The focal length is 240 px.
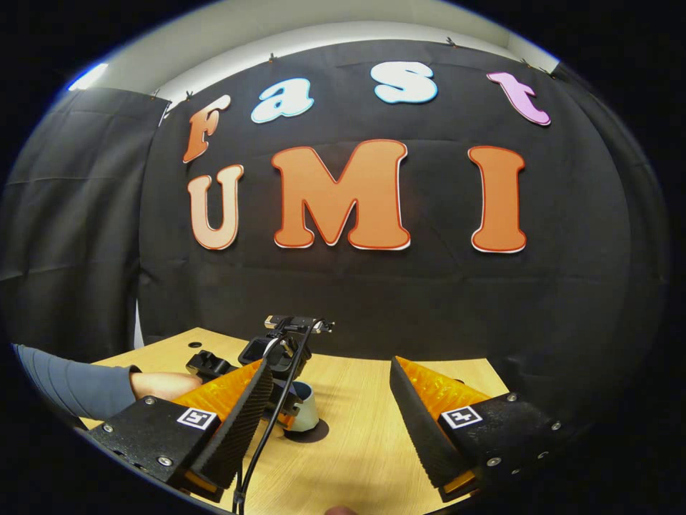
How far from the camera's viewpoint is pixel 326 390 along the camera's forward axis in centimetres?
47.3

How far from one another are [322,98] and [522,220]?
0.65 m

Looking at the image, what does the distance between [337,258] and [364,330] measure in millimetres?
235

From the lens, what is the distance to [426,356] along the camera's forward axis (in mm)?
561

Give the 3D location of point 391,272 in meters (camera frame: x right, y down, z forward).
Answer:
(0.114, 0.041, 0.533)

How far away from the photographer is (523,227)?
416mm

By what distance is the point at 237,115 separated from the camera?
61.0 centimetres

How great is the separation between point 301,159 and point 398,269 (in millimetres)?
396

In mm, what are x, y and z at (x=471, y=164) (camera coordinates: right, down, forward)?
(300, -245, 431)

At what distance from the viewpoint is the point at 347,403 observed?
0.42 m

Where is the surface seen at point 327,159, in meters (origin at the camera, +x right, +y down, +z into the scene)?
(-0.035, -0.275, 0.524)

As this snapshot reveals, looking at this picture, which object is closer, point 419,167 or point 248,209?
point 419,167

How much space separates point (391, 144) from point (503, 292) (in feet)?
1.59

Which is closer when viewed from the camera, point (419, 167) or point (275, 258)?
point (419, 167)

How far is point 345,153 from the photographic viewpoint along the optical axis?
0.51 m

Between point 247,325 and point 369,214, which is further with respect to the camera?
point 247,325

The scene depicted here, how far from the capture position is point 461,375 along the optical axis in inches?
18.67

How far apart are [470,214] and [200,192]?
0.84 metres

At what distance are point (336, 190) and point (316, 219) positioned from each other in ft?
0.31

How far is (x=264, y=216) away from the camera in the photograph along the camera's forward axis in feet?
1.97

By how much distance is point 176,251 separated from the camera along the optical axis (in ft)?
2.42
